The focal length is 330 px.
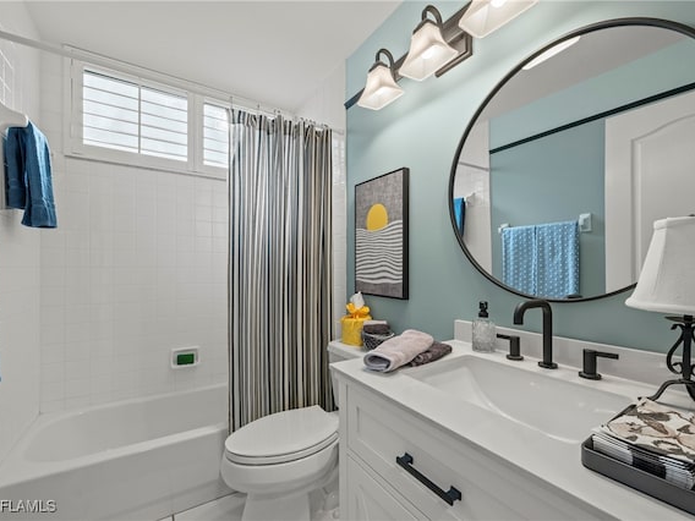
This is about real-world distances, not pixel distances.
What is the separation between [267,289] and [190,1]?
4.68 ft

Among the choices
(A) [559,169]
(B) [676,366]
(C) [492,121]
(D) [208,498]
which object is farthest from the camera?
(D) [208,498]

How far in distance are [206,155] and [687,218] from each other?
2543 mm

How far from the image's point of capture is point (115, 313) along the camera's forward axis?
211cm

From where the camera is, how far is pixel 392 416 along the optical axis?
82 centimetres

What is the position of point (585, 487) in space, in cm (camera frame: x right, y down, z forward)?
(35, 33, 46)

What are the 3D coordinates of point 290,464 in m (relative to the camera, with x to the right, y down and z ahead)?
(-0.22, 0.81, 1.32)

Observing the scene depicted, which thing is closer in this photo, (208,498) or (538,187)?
(538,187)

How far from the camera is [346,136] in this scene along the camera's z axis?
206 cm

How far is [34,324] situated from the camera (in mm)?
1831

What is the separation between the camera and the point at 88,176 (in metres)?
2.05

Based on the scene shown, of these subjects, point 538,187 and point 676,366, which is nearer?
point 676,366

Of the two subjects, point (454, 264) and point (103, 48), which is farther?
point (103, 48)

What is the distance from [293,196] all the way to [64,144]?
1.41 metres

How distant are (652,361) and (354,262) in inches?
56.1

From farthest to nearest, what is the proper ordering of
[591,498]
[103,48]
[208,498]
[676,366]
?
[103,48], [208,498], [676,366], [591,498]

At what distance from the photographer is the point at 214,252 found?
240 centimetres

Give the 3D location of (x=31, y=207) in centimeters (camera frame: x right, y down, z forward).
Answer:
(-128, -22, 140)

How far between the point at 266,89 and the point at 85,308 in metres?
1.83

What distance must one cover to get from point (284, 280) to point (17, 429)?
140 centimetres

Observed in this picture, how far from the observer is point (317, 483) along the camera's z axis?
1.39 m

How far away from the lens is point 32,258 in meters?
1.80

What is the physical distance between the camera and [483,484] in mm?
595
